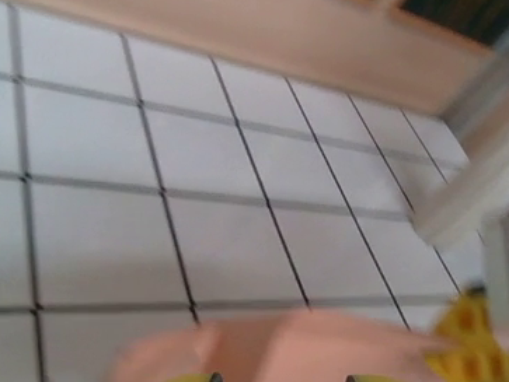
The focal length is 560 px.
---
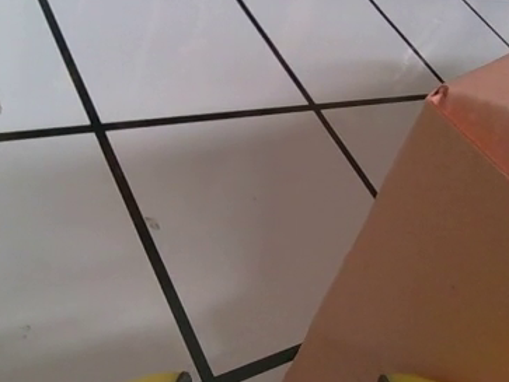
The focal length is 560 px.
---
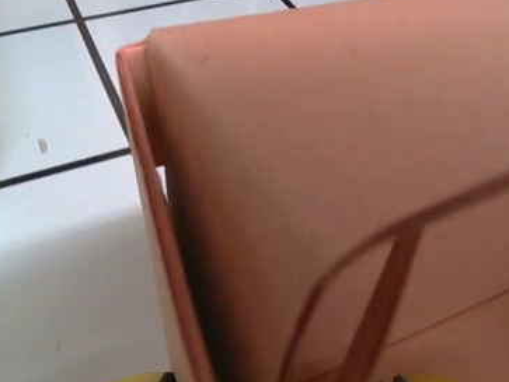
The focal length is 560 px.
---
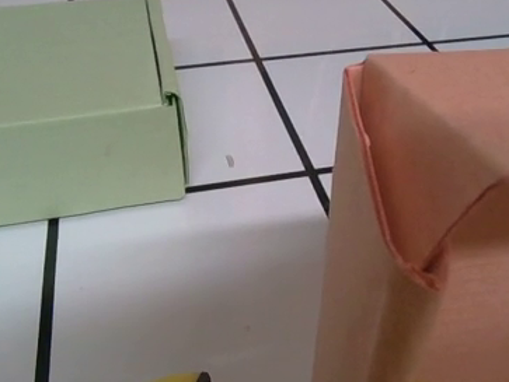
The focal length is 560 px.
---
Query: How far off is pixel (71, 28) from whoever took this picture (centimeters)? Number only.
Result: 23
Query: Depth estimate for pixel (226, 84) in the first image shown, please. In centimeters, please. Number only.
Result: 58
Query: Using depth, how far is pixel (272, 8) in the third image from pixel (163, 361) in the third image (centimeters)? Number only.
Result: 19
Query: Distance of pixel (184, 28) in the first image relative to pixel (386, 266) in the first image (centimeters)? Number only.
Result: 33
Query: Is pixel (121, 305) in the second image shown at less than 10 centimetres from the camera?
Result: No.
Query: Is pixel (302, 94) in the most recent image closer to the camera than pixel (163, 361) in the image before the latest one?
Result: No.
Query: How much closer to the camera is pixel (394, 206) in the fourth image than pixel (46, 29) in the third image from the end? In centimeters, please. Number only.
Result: 16
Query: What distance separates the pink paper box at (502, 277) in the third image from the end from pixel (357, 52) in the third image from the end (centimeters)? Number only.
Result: 24
